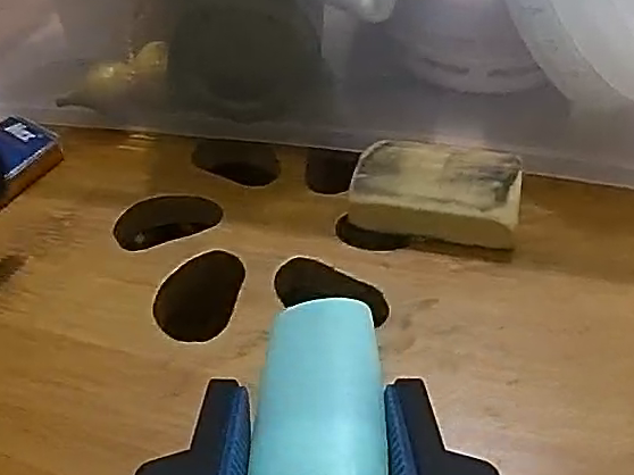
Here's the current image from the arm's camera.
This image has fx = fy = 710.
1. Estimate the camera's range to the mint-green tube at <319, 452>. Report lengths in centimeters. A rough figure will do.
10 cm.
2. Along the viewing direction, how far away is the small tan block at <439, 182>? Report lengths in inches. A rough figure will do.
6 in.
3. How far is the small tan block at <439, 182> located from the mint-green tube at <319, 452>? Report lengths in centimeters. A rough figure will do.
8 cm.
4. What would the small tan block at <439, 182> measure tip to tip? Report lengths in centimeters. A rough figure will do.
4 cm.
